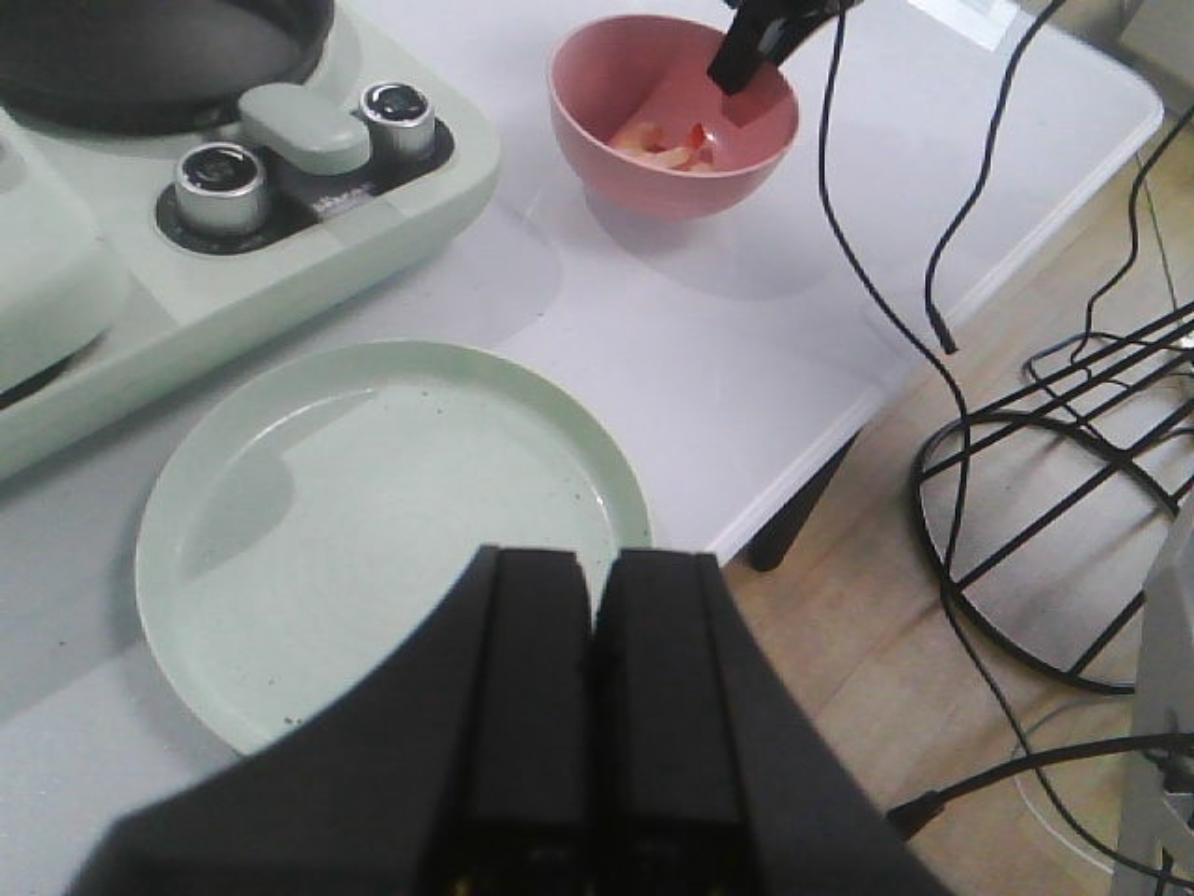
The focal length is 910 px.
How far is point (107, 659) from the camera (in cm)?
31.3
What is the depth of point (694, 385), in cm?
44.2
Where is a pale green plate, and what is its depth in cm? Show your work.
Location: (375, 521)
Opposite edges: (138, 614), (594, 419)
Size in the image = sqrt((594 - 138)^2 + (614 - 419)^2) = 496 px
Physical size: about 18.4 cm
Distance from the camera = focal length * physical size / size in the image = 910 * 18.4 / 496 = 33.8 cm
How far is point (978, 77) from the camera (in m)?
0.672
